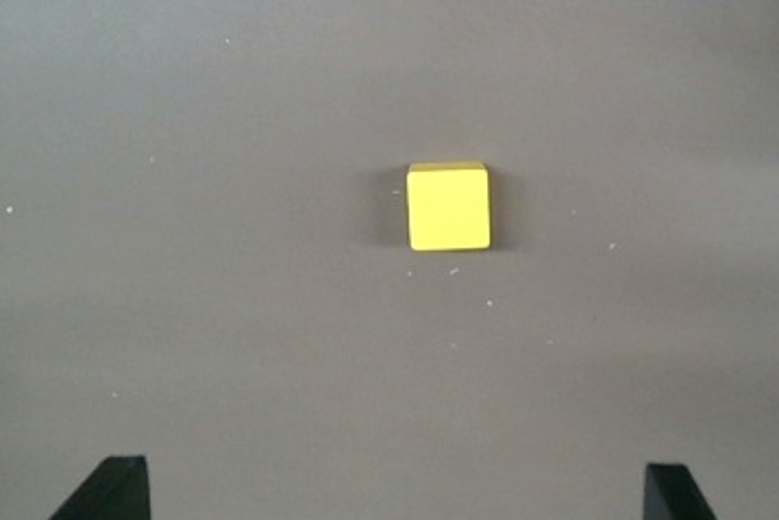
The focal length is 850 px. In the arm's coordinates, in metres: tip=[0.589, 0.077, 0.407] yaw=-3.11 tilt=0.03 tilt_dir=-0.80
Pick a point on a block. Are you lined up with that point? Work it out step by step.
Block: pixel (449, 207)
Where the gripper would land: (448, 216)
Error right in the image ≈ 0.001 m
Error up in the image ≈ 0.005 m
Image right, in the arm's axes = (cos(yaw), sin(yaw)) = (cos(-3.11), sin(-3.11)) = (-1.000, -0.032)
Image up, in the arm's axes = (-sin(yaw), cos(yaw)) = (0.032, -1.000)
Move = error right * image right + error up * image up = 0.001 * (-1.000, -0.032) + 0.005 * (0.032, -1.000) = (-0.001, -0.005) m
Target = tip + move = (0.589, 0.077) + (-0.001, -0.005) = (0.588, 0.072) m
Distance to move = sqrt((-0.001)^2 + (-0.005)^2) = 0.005 m
Lined up (within 0.02 m)? 0.005 < 0.02, so yes
